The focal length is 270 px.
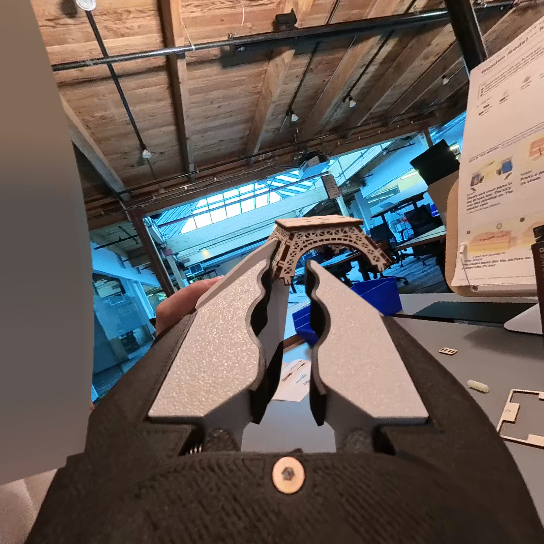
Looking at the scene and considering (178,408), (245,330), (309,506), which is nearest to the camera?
(309,506)

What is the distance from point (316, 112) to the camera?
509.8 centimetres

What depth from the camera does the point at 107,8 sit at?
7.996ft

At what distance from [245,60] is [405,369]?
424.3 centimetres

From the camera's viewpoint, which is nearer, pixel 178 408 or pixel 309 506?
pixel 309 506

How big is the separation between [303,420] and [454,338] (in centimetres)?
33.6

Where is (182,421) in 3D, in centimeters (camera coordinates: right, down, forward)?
(-2.0, 3.5, 6.2)

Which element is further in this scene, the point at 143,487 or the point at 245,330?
the point at 245,330

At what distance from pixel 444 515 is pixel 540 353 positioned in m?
0.497

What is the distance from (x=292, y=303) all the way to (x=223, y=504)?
1.694 m

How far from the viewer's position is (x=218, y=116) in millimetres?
4326

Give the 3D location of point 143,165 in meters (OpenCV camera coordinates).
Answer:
(-2.135, -1.771, 4.845)

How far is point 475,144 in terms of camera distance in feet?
1.615

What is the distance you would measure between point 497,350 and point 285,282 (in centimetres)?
46.9

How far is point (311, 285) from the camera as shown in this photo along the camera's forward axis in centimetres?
12.2

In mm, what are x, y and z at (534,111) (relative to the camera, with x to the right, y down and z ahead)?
(404, -244, 404)

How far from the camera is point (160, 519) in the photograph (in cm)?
4.3

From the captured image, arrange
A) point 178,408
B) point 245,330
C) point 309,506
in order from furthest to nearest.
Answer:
1. point 245,330
2. point 178,408
3. point 309,506

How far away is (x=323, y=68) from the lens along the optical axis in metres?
4.120

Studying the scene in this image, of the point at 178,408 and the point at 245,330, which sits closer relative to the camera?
the point at 178,408

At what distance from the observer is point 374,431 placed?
0.194ft

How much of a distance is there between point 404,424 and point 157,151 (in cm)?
528.2

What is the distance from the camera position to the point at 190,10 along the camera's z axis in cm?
266.8
